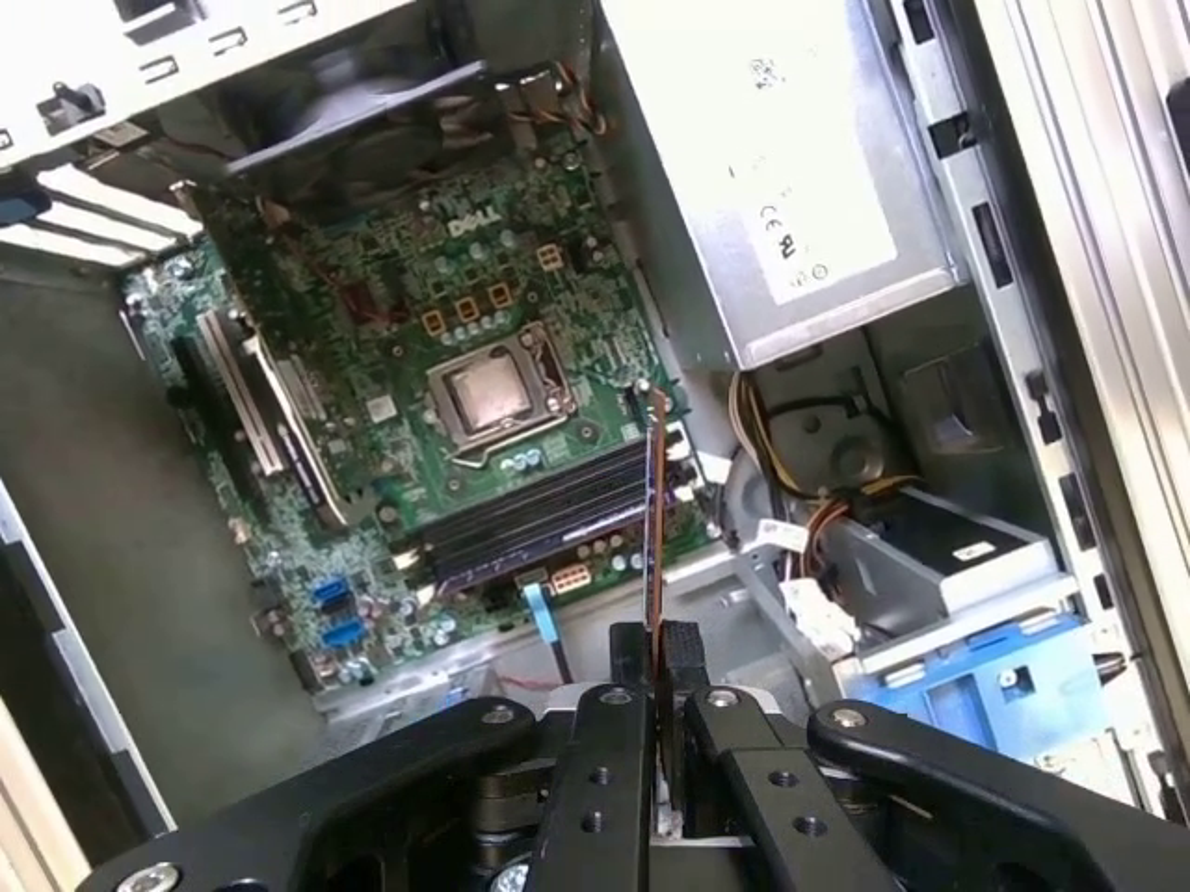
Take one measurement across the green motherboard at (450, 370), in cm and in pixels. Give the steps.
Actual size ≈ 24.4 cm
Edge pixels: (204, 469), (638, 296)
Size in the image = √((638 - 204)² + (469 - 296)²) = 467 px
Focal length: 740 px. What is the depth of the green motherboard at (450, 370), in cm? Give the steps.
Depth = focal length · actual size / size in the image = 740 · 24.4 / 467 = 38.7 cm
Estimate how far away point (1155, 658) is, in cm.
24.2
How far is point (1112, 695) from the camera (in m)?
0.248
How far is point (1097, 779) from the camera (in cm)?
25.5
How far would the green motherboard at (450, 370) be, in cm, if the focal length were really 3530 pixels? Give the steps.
Depth = focal length · actual size / size in the image = 3530 · 24.4 / 467 = 184.4 cm
